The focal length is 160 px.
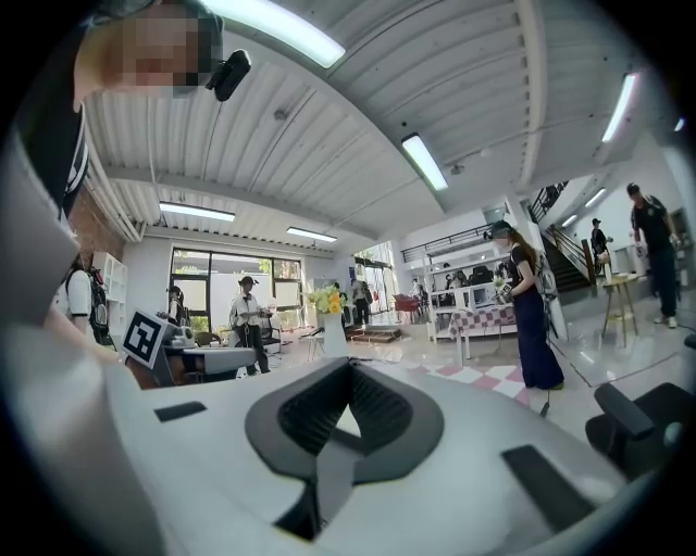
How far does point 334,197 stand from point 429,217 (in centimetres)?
236.9

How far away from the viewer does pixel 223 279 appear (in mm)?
3590

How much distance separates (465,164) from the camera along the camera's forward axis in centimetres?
203.9

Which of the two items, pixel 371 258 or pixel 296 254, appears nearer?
pixel 296 254

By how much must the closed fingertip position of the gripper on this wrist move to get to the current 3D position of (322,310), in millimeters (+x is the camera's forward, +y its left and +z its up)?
(507, 94, -86)

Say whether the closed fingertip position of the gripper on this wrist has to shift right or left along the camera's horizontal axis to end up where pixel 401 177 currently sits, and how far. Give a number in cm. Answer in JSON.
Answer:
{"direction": "right", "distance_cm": 88.6}

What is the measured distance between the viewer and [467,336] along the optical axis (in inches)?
79.93

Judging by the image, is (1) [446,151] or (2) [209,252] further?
(2) [209,252]

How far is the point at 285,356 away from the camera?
10.421 feet

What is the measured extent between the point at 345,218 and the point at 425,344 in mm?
3147

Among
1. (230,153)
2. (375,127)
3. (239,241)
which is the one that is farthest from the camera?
(239,241)

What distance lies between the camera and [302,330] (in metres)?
4.549

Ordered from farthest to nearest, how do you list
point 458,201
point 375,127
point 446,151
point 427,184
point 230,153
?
point 458,201 → point 427,184 → point 446,151 → point 230,153 → point 375,127

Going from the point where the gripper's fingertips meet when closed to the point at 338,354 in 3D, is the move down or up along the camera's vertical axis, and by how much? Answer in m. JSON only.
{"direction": "down", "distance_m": 0.254}

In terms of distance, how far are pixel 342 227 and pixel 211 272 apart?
11.352ft

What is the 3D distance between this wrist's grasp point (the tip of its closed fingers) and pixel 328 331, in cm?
53.4

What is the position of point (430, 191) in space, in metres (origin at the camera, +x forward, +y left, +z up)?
(2.537, -1.431, 1.450)

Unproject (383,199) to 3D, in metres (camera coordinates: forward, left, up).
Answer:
(2.995, -0.672, 1.456)

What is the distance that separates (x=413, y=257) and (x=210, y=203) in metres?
6.514

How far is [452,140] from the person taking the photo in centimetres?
163.9

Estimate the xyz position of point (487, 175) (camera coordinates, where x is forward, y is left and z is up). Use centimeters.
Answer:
(221.3, -257.6, 183.0)

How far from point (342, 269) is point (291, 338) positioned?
8.635ft

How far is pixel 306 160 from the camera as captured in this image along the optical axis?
75.40 inches

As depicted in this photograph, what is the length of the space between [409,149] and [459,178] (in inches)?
66.07

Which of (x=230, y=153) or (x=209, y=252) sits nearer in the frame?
(x=230, y=153)

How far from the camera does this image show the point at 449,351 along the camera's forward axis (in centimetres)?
239.4

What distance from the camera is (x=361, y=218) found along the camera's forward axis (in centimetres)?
371.3
